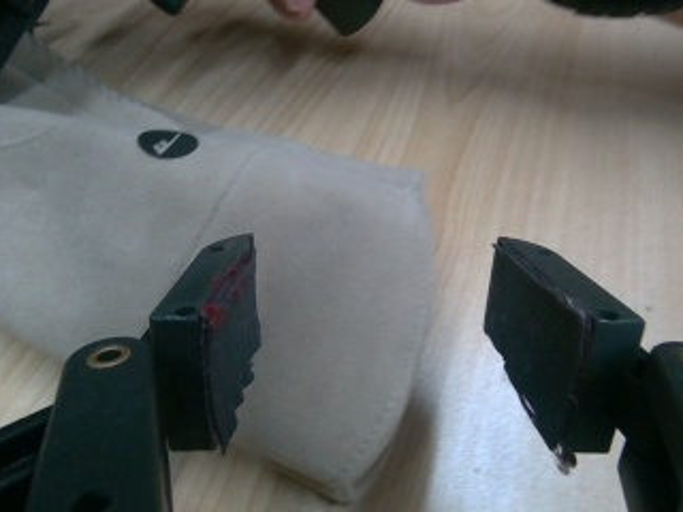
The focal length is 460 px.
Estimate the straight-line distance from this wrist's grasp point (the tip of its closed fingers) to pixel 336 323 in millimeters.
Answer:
23

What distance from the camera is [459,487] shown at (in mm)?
110

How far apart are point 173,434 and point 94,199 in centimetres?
5.7

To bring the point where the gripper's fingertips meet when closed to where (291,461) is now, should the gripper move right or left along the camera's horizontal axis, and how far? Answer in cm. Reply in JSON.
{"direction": "left", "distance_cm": 1.7}

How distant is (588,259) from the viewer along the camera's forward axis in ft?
0.503

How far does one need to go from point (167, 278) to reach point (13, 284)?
3.4 centimetres

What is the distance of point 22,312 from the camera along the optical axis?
9.5 centimetres

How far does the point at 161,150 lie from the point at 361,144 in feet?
0.289

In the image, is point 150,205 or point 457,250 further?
point 457,250

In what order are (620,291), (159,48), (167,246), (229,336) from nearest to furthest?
1. (229,336)
2. (167,246)
3. (620,291)
4. (159,48)

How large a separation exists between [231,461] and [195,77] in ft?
0.479

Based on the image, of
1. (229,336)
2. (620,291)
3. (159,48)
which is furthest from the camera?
(159,48)

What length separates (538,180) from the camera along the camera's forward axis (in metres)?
0.172

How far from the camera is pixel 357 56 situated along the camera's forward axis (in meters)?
0.203

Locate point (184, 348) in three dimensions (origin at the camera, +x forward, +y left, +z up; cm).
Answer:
(6.2, 2.1, -1.3)

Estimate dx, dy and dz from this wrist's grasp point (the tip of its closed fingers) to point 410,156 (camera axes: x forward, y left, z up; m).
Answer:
(0.059, -0.018, 0.043)

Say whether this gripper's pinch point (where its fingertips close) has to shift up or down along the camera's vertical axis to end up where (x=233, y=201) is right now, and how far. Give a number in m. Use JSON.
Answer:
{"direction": "up", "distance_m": 0.018}

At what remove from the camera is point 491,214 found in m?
0.160

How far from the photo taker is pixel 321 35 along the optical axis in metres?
0.209

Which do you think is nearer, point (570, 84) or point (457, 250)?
point (457, 250)

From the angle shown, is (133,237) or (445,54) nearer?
(133,237)

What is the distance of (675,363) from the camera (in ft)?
0.203

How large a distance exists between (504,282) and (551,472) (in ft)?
0.188

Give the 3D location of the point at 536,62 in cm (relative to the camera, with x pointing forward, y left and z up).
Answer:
(21.5, -9.0, 8.9)

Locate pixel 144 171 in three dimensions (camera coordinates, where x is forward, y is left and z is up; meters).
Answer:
(0.098, 0.043, 0.018)

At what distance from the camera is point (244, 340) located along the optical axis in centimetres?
7.8

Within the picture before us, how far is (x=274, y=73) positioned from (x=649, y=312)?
161mm
